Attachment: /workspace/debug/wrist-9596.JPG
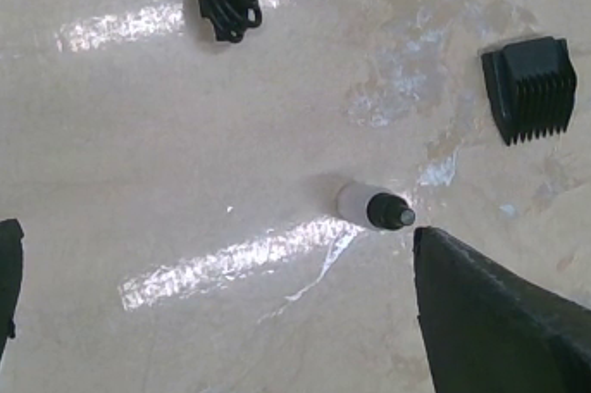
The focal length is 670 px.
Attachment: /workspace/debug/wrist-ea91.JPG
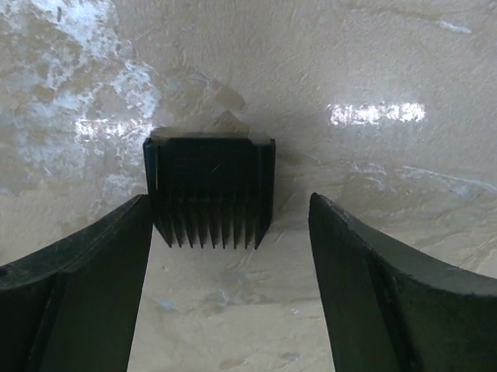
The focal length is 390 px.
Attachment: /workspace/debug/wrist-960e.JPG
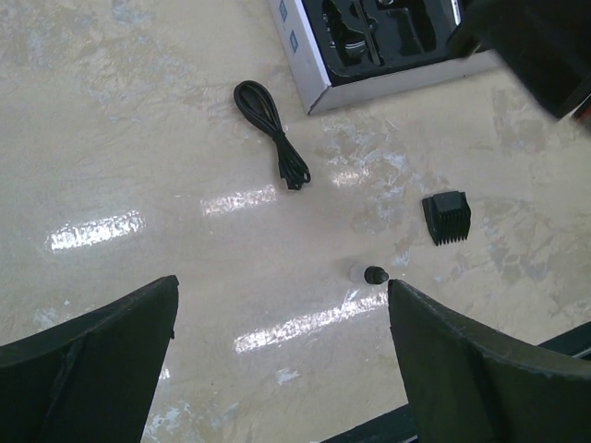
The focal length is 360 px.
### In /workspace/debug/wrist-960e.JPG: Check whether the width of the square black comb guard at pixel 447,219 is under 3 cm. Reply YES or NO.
NO

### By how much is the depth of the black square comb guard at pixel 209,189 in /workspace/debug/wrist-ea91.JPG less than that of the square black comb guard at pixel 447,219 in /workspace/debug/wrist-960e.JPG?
22.3 cm

